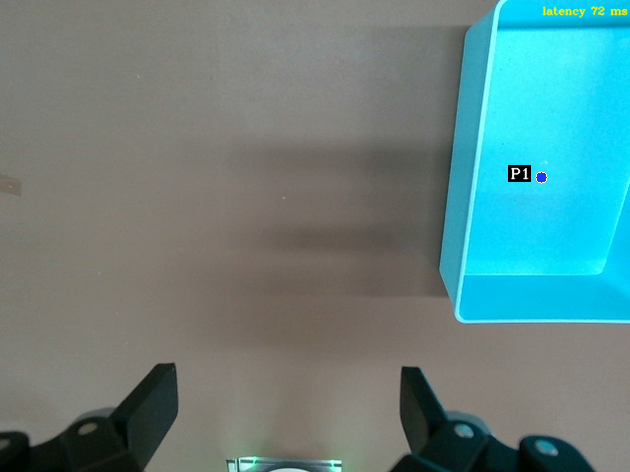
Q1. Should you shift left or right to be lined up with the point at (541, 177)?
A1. right

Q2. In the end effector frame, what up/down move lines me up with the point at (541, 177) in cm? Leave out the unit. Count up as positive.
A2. 9.8

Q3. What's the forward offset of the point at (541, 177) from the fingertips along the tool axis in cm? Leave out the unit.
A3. 31.3

